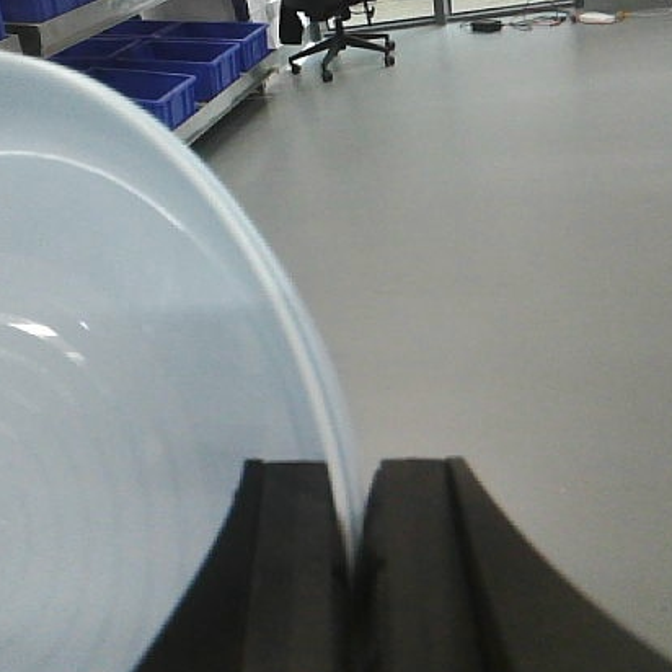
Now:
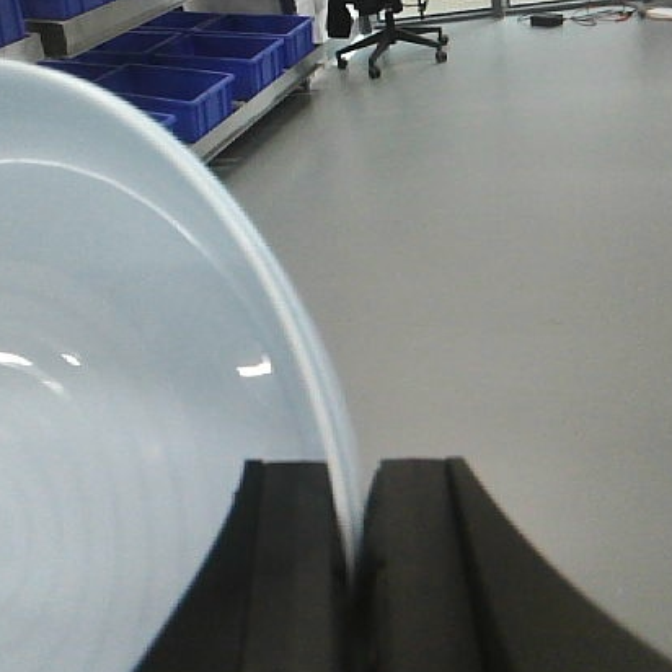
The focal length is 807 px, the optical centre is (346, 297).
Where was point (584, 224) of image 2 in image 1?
[527, 202]
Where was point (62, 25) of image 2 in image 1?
[38, 27]
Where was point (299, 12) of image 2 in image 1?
[253, 19]
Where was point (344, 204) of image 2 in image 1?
[306, 194]
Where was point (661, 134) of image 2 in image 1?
[593, 124]
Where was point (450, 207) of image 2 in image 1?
[405, 193]
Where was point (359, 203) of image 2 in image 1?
[320, 192]
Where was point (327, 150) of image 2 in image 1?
[286, 148]
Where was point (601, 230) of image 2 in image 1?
[542, 207]
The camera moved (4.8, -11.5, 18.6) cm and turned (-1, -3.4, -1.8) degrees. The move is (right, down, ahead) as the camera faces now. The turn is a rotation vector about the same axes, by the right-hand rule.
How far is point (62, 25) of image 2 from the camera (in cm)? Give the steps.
Match in image 1: (38, 27)
Lens distortion: small
With the camera's turn undone = (38, 27) rotated by (1, 3.4, 1.8) degrees = (99, 8)
Shift in x = 99 - 62 = 37 px
Pixels from centre = 99 - 346 = -247 px
Depth = (focal length * move right - pixels from centre * move ahead) / shift = (807 * 4.8 - (-247) * 18.6) / 37 = (3873.6 - (-4594.2)) / 37 = 8467.8 / 37 = 228.9 cm
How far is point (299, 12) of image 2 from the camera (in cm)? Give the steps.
Match in image 1: (253, 19)
Lens distortion: small
With the camera's turn undone = (253, 19) rotated by (1, 3.4, 1.8) degrees = (310, 2)
Shift in x = 310 - 299 = 11 px
Pixels from centre = 310 - 346 = -36 px
Depth = (focal length * move right - pixels from centre * move ahead) / shift = (807 * 4.8 - (-36) * 18.6) / 11 = (3873.6 - (-669.6)) / 11 = 4543.2 / 11 = 413.0 cm
